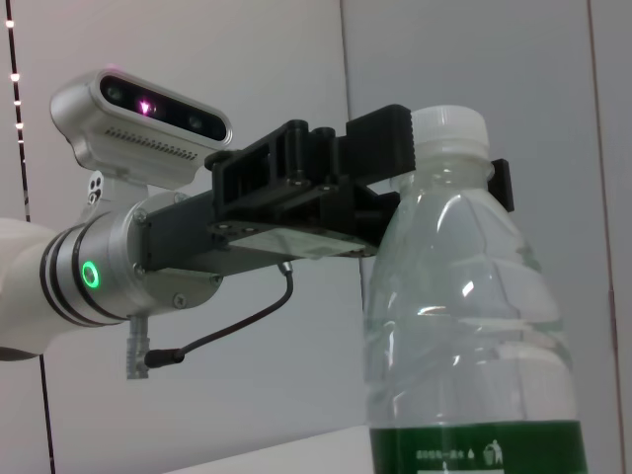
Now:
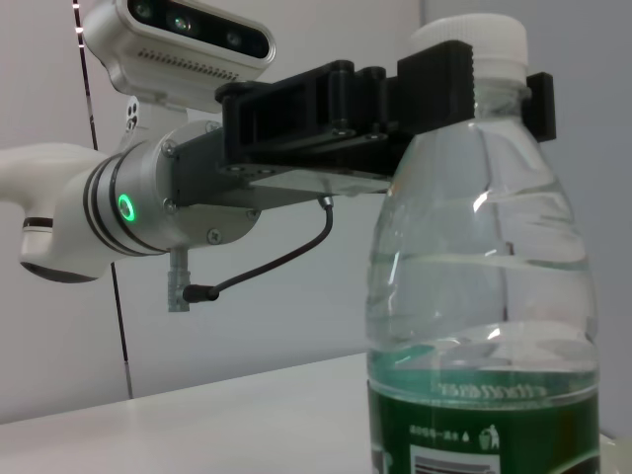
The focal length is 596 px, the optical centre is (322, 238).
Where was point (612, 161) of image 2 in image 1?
[530, 242]
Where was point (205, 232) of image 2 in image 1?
[171, 296]
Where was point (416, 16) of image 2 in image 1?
[347, 112]
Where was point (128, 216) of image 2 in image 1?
[92, 283]
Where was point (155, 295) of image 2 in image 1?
[84, 383]
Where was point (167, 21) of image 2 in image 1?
[135, 104]
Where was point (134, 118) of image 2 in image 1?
[97, 191]
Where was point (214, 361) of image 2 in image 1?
[145, 453]
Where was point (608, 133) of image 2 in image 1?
[525, 217]
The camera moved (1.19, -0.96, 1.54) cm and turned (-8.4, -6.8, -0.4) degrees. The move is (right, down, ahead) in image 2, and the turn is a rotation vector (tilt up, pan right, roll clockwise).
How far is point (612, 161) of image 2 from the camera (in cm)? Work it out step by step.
In image 1: (530, 242)
Lens distortion: small
With the camera's turn undone = (530, 242) rotated by (8.4, 6.8, 0.4) degrees = (616, 154)
Parallax in y = 154 - 161 = -7 px, too small to triangulate
Depth ≈ 49.5 cm
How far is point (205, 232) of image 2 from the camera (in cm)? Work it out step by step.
In image 1: (171, 296)
Lens distortion: small
With the camera's turn undone = (171, 296) rotated by (8.4, 6.8, 0.4) degrees = (245, 207)
Parallax in x = 245 - 205 = 40 px
Pixels from centre = 245 - 322 = -77 px
Depth = (focal length * move right - pixels from centre * move ahead) / parallax = (596 * 1.19 - (-77) * 1.54) / 40 = (709.24 - (-118.58)) / 40 = 827.82 / 40 = 20.7 cm
